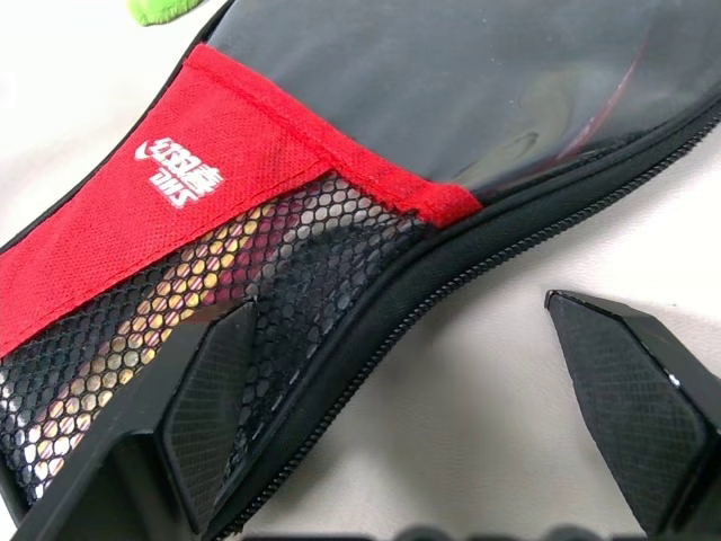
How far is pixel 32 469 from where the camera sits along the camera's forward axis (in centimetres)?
10.0

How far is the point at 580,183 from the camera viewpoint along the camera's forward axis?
0.098 m

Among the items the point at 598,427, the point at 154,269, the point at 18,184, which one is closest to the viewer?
the point at 598,427

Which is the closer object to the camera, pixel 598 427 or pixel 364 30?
pixel 598 427

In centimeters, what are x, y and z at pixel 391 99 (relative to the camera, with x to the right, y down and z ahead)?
(1.1, -4.8, 12.6)

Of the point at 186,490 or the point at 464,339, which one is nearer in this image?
the point at 186,490

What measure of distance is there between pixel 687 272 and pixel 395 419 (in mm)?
76

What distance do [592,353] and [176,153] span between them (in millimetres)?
121

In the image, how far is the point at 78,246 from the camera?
0.412 ft

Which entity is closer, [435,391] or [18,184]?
[435,391]

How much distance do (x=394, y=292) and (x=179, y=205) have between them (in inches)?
2.58

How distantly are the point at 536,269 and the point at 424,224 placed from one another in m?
0.033

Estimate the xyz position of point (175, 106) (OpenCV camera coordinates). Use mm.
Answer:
(-59, -54, 146)

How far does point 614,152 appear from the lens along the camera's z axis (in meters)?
0.099

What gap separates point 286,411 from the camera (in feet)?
0.314

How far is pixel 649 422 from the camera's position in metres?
0.069

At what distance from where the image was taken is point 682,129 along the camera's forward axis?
0.100 meters

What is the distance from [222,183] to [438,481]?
0.093 metres

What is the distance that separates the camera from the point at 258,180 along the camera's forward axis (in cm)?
11.9

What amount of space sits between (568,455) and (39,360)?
0.131 m

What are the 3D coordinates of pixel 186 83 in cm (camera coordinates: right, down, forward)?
(-5.7, -6.3, 15.0)

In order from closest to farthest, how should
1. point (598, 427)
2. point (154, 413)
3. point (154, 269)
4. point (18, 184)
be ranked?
point (154, 413) < point (598, 427) < point (154, 269) < point (18, 184)

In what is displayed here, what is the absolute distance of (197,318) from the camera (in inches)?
3.17
